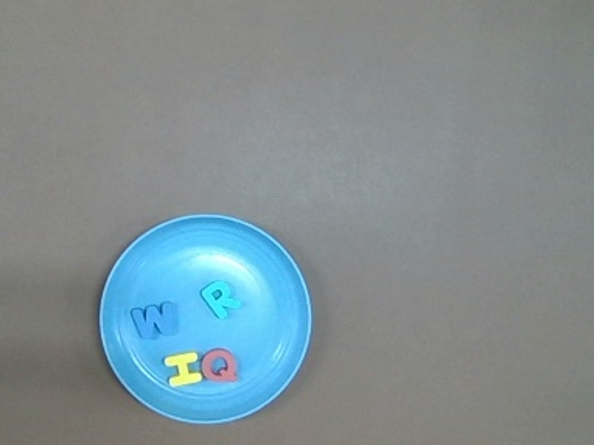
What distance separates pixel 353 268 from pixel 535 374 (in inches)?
8.44

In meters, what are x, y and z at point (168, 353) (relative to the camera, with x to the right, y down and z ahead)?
(-0.124, 0.127, 0.566)

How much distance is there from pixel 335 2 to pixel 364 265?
254 mm

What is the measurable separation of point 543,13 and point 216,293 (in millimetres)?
418

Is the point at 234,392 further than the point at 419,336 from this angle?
No

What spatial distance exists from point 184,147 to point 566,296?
40.7 cm

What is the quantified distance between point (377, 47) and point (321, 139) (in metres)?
0.103

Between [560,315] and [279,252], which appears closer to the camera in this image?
[279,252]

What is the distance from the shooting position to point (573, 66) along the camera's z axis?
0.630 metres

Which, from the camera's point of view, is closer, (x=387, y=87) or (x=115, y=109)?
(x=115, y=109)

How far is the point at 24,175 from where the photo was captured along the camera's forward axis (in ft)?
1.798

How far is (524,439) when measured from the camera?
625 millimetres

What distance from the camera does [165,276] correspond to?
56.6 centimetres

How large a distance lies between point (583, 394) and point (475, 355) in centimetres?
12.0

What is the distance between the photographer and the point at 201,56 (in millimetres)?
573

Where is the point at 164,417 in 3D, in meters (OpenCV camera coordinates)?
(-0.130, 0.191, 0.569)

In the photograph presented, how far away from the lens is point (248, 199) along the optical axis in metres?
0.581

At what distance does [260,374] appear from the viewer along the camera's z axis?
1.894 ft

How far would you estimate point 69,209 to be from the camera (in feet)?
1.820

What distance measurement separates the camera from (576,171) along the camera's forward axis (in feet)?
2.071

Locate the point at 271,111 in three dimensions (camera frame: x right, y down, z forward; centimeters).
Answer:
(-2.6, -10.6, 58.4)
